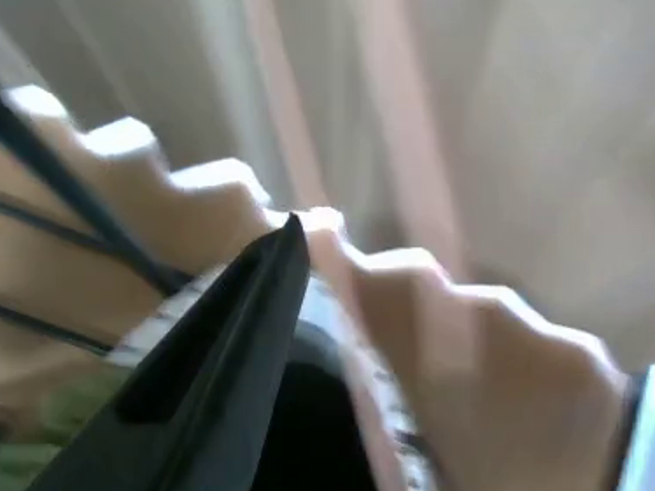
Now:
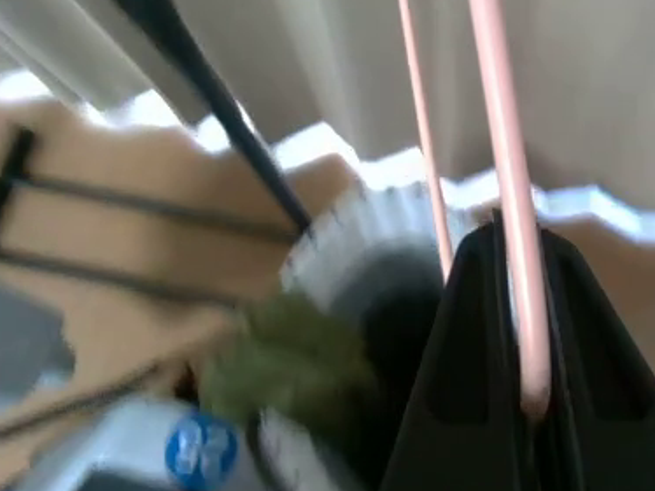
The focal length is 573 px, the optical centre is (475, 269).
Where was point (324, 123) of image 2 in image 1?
[235, 158]
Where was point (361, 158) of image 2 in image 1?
[273, 206]
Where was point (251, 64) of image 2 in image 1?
[158, 86]
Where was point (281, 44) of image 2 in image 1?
[193, 76]
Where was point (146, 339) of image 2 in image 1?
out of view
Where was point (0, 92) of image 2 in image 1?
out of view
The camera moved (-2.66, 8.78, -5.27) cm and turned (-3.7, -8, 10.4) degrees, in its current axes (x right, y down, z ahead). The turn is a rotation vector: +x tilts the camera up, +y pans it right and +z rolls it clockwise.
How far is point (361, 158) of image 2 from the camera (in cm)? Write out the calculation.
Same point in image 1: (273, 206)
Lens distortion: small
Without the rotation = (273, 206) rotated by (3.7, 8, -10.4) degrees = (347, 201)
Shift in y = 201 - 158 = 43 px
Pixels from centre = 201 - 269 = -68 px
Depth = (focal length * move down - pixels from centre * move ahead) / shift = (573 * 8.78 - (-68) * (-5.27)) / 43 = (5030.94 - 358.36) / 43 = 4672.58 / 43 = 108.7 cm
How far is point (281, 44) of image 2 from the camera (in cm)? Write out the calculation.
Same point in image 1: (193, 76)
Lens distortion: small
Without the rotation = (193, 76) rotated by (3.7, 8, -10.4) degrees = (250, 93)
Shift in y = 93 - 44 = 49 px
Pixels from centre = 93 - 269 = -176 px
Depth = (focal length * move down - pixels from centre * move ahead) / shift = (573 * 8.78 - (-176) * (-5.27)) / 49 = (5030.94 - 927.52) / 49 = 4103.42 / 49 = 83.7 cm
